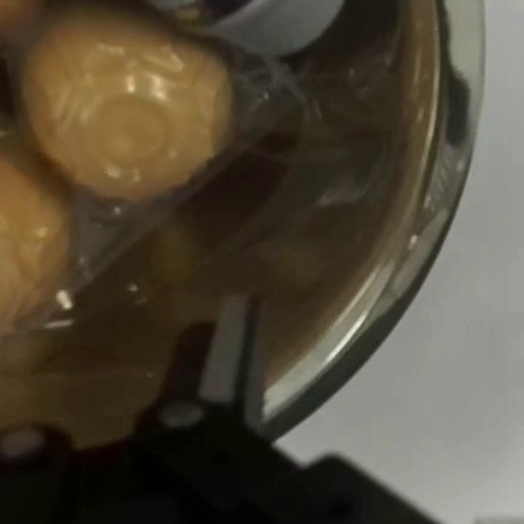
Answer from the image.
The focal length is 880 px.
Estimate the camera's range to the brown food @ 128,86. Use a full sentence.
The brown food @ 128,86 lies at roughly 0.153 m from the camera.
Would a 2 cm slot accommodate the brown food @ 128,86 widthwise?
no
